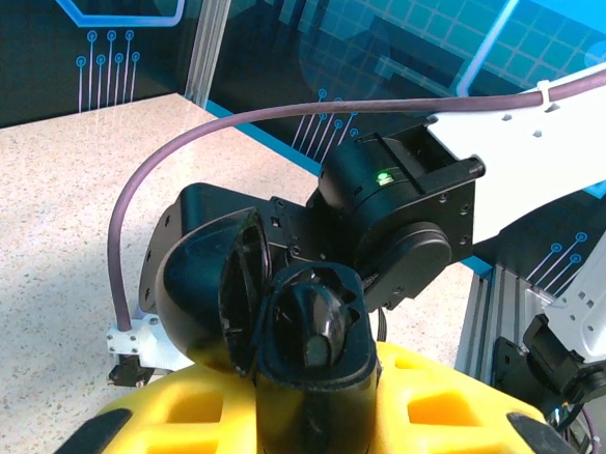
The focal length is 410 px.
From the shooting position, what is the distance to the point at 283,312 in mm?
68

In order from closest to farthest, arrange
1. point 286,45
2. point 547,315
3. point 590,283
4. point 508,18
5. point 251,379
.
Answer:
1. point 251,379
2. point 590,283
3. point 547,315
4. point 508,18
5. point 286,45

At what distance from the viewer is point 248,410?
0.062m

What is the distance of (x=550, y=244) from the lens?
0.710 metres

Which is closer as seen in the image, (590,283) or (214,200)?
(214,200)

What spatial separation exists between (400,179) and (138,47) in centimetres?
69.4

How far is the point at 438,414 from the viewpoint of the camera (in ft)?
0.226

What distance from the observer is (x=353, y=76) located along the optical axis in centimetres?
75.4

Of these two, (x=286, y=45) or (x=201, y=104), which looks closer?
(x=286, y=45)

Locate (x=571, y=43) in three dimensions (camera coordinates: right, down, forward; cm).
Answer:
(40.2, -27.6, 58.5)

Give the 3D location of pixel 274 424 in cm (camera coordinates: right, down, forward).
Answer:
(-0.4, 3.1, 6.3)

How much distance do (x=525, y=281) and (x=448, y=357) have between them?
0.324 m

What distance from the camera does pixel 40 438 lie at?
315mm

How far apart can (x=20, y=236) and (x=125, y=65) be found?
15.70 inches

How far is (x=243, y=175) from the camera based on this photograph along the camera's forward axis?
27.87 inches

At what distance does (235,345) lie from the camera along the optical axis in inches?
2.58

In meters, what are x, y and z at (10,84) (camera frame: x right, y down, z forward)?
(-0.409, -0.200, 0.564)

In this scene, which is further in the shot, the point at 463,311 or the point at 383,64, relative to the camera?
the point at 383,64

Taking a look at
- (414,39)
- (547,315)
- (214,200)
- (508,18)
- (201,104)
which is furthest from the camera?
(201,104)

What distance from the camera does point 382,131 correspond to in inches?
30.32

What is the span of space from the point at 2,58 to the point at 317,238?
565 millimetres

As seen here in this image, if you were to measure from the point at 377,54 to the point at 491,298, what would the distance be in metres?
0.473

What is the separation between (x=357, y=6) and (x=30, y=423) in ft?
2.401
